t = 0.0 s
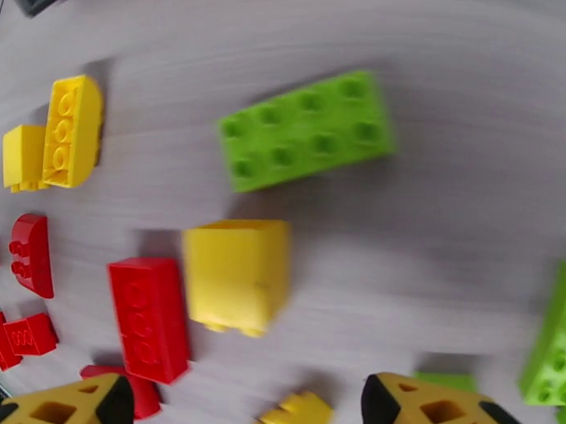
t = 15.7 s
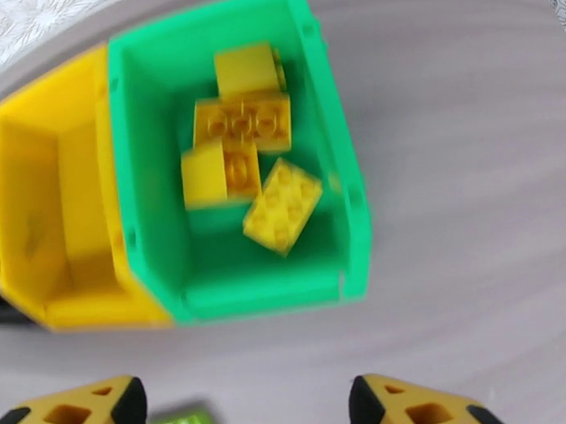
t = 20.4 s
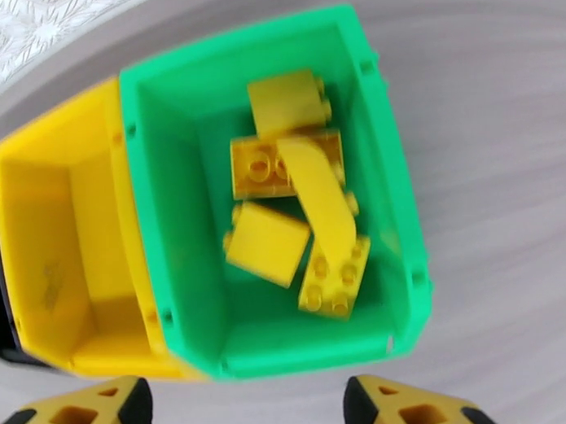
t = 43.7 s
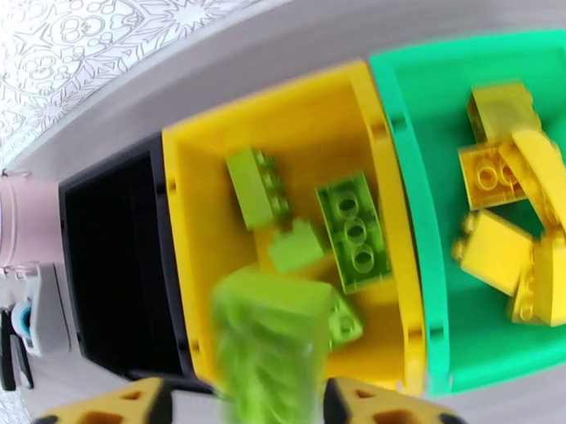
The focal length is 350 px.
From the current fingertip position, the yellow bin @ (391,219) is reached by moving 2.1 inches right, 1.0 inches up and 2.4 inches forward.
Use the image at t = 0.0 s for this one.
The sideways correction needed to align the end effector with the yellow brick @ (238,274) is 0.3 inches left.
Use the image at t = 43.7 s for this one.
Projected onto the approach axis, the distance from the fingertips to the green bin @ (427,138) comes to 5.4 inches.
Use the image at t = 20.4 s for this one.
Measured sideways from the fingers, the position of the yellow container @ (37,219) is 6.2 inches left.
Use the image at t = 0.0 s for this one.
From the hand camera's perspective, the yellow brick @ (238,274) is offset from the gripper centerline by 0.6 inches up.
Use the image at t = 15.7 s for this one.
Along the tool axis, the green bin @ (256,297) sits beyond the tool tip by 3.7 inches.
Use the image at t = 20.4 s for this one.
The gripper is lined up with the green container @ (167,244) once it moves 1.6 inches left and 0.2 inches up.
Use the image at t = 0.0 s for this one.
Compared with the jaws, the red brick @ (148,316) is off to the left.
